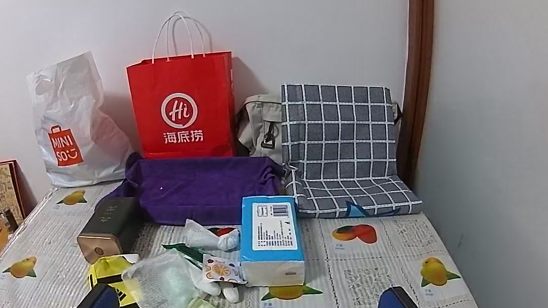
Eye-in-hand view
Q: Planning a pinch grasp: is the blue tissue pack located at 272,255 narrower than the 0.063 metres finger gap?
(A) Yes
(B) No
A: B
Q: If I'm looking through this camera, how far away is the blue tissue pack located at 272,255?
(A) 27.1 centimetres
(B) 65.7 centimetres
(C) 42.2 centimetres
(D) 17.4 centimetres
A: C
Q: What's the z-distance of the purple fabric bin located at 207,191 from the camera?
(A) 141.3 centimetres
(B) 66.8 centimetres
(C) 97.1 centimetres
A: B
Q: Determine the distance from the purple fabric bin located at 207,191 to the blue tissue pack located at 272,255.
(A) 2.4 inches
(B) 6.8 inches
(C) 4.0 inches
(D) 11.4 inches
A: D
